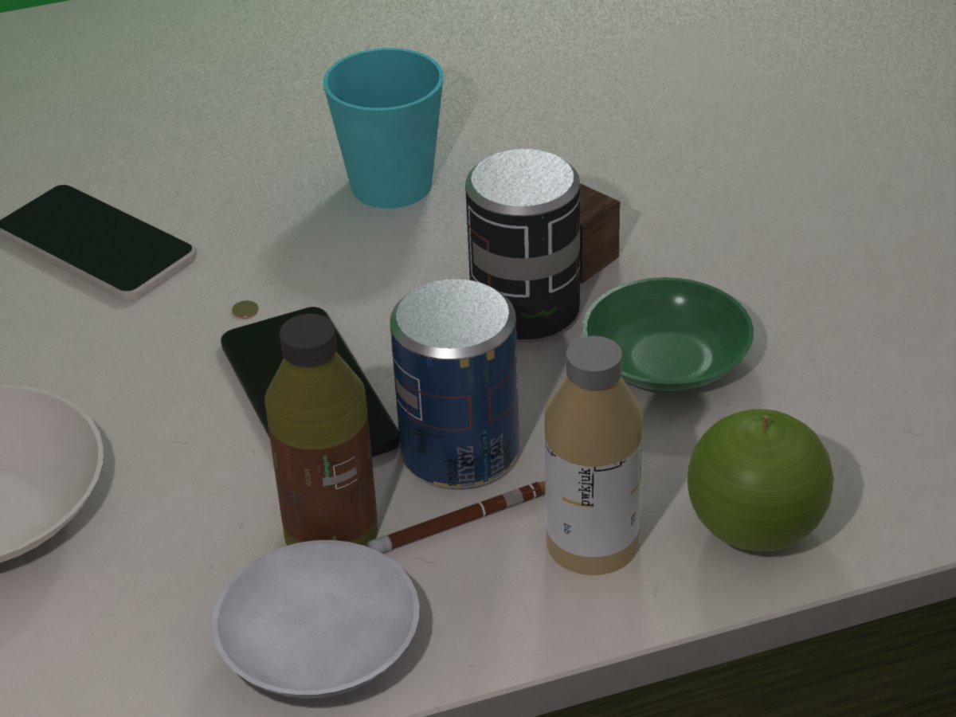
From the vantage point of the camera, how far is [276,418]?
100.1cm

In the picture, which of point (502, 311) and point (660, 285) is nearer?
point (502, 311)

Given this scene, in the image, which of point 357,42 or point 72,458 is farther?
point 357,42

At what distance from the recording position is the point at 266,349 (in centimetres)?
120.6

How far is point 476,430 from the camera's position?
107.5cm

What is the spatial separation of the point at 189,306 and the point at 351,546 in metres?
0.295

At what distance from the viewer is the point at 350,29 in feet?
5.086

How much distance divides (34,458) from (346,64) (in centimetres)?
38.5

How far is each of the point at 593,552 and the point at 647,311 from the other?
23.7cm

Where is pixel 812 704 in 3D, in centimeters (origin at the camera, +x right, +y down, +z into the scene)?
(37.7, 39.1, 205.2)

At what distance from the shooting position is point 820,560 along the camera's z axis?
105.2 cm

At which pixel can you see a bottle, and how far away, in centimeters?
(593, 462), 99.2 centimeters

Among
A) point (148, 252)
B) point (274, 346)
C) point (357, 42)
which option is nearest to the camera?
point (274, 346)

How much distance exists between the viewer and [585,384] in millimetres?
974

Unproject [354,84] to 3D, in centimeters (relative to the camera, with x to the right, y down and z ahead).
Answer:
(-9.1, -20.3, 134.2)

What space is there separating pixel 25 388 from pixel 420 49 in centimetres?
52.3

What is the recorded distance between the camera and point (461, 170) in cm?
137.8

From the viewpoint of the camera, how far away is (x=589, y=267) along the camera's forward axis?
125.8 centimetres
